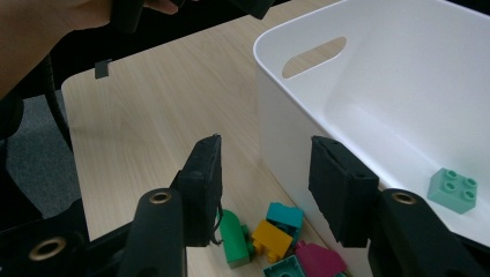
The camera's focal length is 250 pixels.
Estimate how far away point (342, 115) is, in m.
0.327
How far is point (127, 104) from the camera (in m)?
0.371
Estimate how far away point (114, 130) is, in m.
0.341
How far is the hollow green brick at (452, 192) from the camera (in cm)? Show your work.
True size: about 3.4 cm
Opposite edges: (447, 207), (460, 176)
Apparent size = sqrt((460 - 447)^2 + (207 - 176)^2) = 34 px
Depth = focal length * true size / apparent size = 250 * 3.4 / 34 = 25.0 cm
